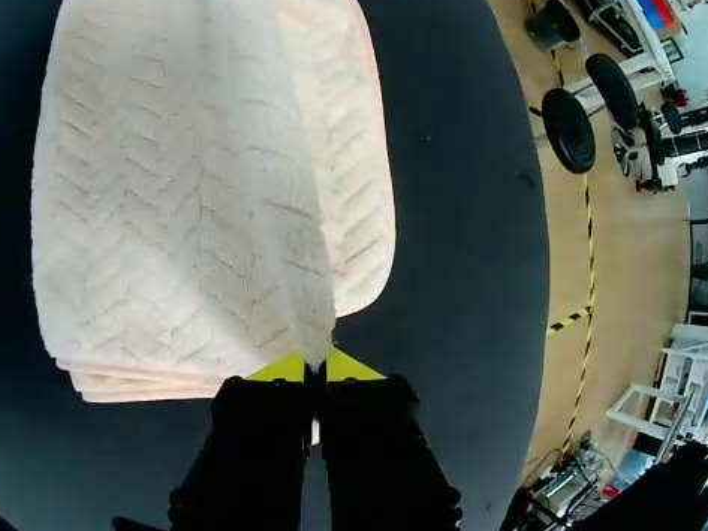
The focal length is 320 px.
Which object has the greater depth, pixel (x=174, y=145) or pixel (x=515, y=166)? pixel (x=515, y=166)
I'd like the distance from the camera to pixel (x=430, y=382). Answer in cm. Just the number. 21.5
the depth at pixel (x=189, y=292)? Answer in cm. Just the number. 14.8
What distance separates pixel (x=548, y=130) from pixel (x=515, y=166)? Answer in cm. Just the number. 79.0
